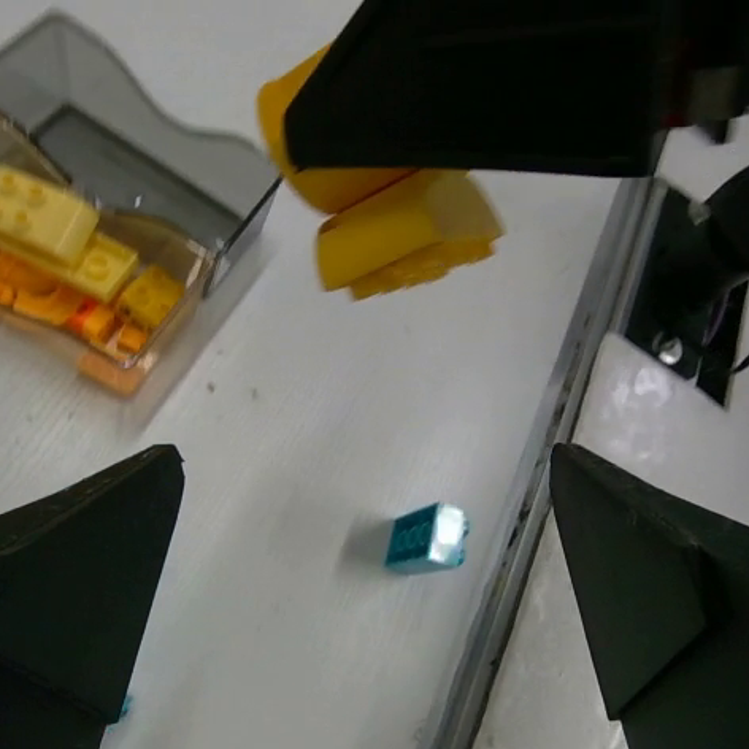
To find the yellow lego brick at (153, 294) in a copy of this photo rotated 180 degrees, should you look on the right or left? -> Right.
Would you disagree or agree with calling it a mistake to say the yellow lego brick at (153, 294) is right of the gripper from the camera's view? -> Agree.
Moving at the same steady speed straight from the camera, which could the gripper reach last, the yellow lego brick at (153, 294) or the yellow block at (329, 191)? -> The yellow lego brick.
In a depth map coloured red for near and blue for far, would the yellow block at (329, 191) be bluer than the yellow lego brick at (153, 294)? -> No.
